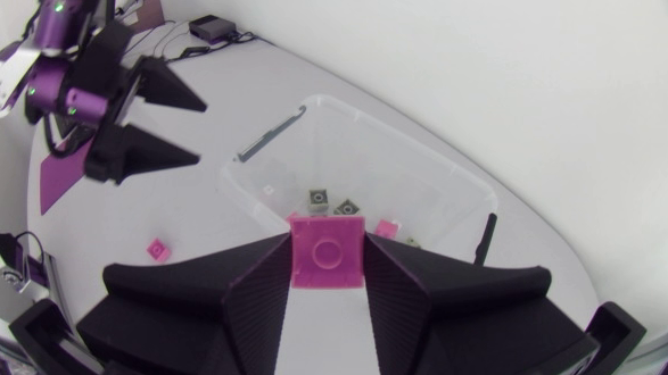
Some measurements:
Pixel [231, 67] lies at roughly 68.3 centimeters from the camera.
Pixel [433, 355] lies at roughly 3.8 centimeters from the camera.
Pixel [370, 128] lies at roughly 32.7 centimeters from the camera.
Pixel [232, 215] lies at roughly 41.9 centimeters from the camera.
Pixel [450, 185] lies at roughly 30.8 centimeters from the camera.
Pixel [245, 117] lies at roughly 55.8 centimeters from the camera.
